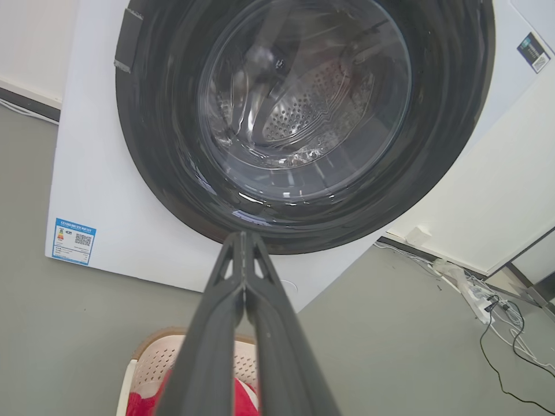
What distance separates the spot at pixel (537, 182) from the spot at pixel (363, 149)? Report lengths in cm. Leave out the unit. 108.1
How much distance separates the camera from the spot at pixel (267, 104)? Report lengths in cm. Leave out the unit. 41.9
the spot at pixel (537, 182) further from lens than the spot at pixel (45, 372) yes
